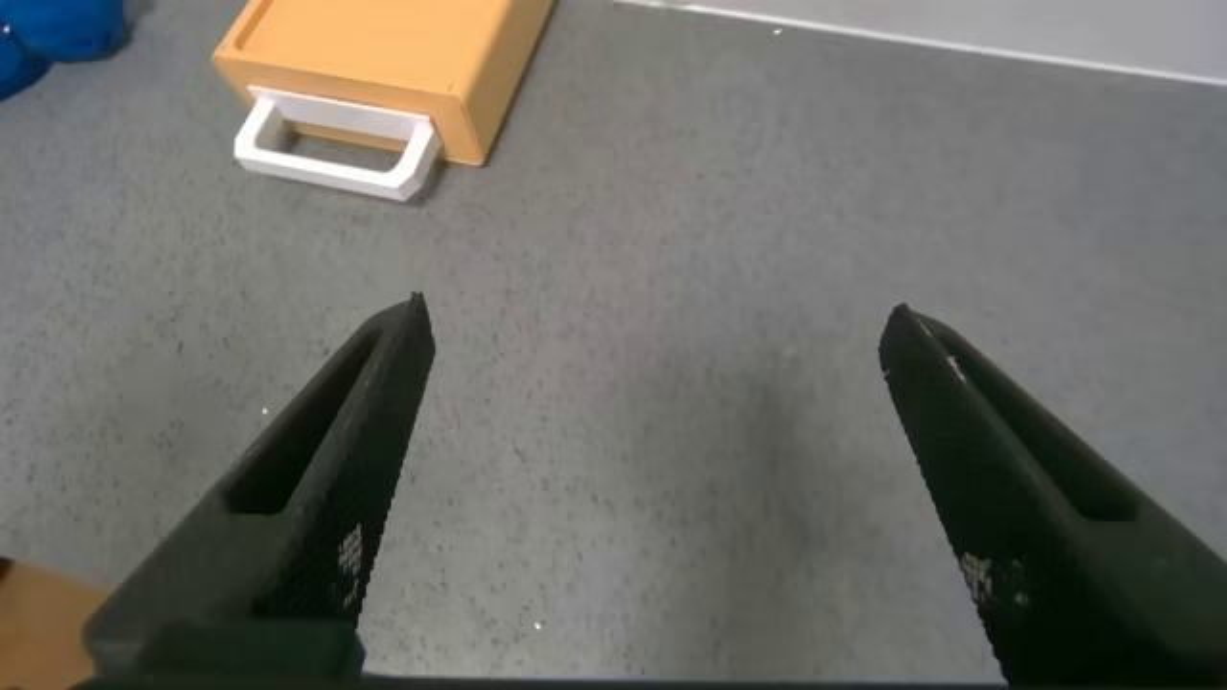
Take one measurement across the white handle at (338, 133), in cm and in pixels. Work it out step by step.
Real size ~ 6.4 cm
Endpoints: (328, 184), (345, 101)
Size in pixels = sqrt((345 - 328)**2 + (184 - 101)**2) = 85 px
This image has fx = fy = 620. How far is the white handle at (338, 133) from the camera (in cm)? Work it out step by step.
Distance from the camera = focal length * real size / size in pixels = 620 * 6.4 / 85 = 46.7 cm
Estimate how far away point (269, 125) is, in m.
0.473
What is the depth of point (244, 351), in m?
0.438
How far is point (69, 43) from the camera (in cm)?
54.0
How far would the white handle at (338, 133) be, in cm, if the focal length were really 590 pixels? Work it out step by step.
Distance from the camera = focal length * real size / size in pixels = 590 * 6.4 / 85 = 44.4 cm
